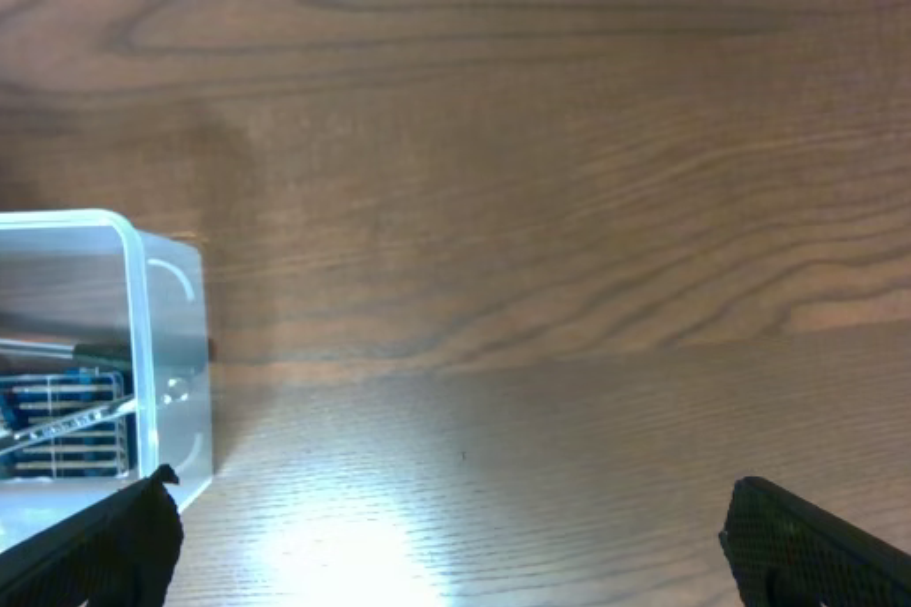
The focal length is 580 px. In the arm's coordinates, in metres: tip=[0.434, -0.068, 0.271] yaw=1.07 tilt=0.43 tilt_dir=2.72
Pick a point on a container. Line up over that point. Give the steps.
Container: pixel (60, 276)
Spot straight below the gripper: (463, 368)
Gap right in the picture: about -0.276 m
Gap up in the picture: about 0.060 m
Picture right, in the arm's axes = (cos(yaw), sin(yaw)) = (cos(1.07), sin(1.07)) = (0.480, 0.877)
Picture up, in the arm's axes = (-sin(yaw), cos(yaw)) = (-0.877, 0.480)
Move = gap right * picture right + gap up * picture up = -0.276 * (0.480, 0.877) + 0.060 * (-0.877, 0.480) = (-0.185, -0.213) m
Target = tip + move = (0.434, -0.068) + (-0.185, -0.213) = (0.249, -0.281) m
Distance to move = sqrt((-0.185)^2 + (-0.213)^2) = 0.282 m
Lined up before moving (within 0.02 m)? 0.282 >= 0.02, so no
